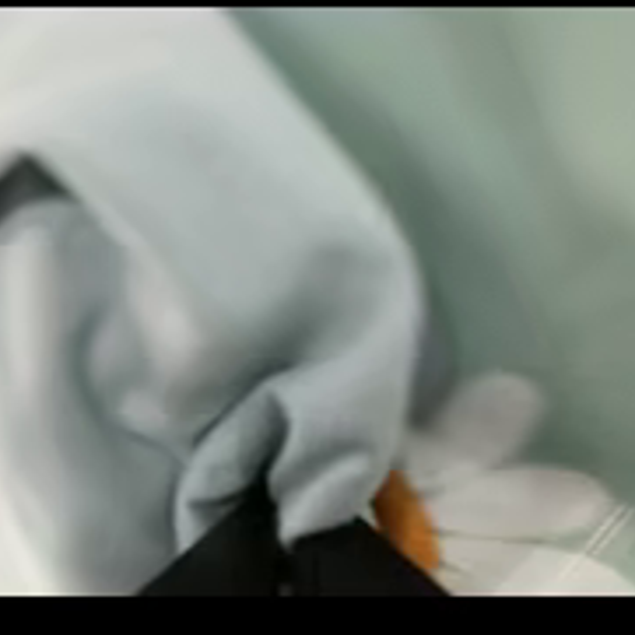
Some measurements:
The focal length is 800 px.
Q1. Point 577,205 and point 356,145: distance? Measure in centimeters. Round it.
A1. 4

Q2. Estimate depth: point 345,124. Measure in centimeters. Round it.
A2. 15

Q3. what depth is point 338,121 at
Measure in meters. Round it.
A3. 0.15

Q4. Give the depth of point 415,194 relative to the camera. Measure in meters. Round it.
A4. 0.14

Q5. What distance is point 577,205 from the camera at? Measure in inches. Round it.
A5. 5

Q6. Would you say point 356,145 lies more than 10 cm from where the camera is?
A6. yes

